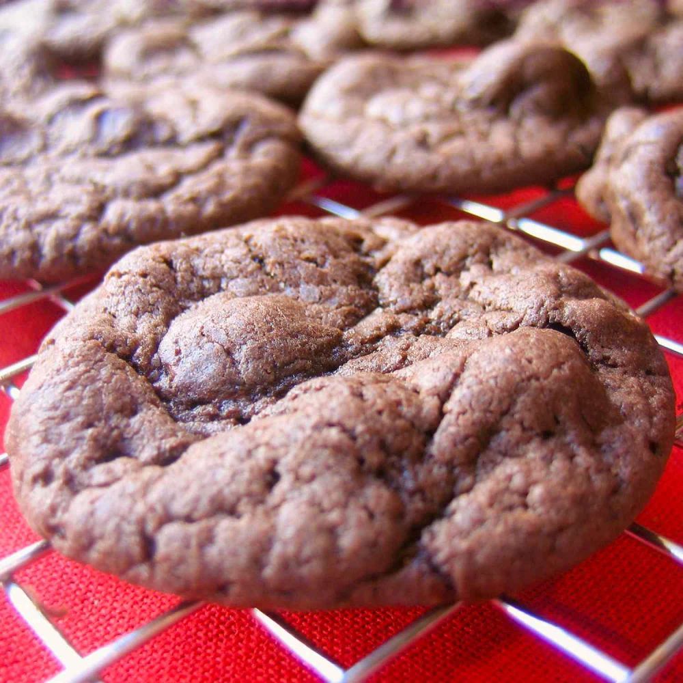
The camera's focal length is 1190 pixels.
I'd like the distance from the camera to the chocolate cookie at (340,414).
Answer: Depth: 11.8 cm.
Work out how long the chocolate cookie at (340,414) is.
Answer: My estimate is 6.8 cm.
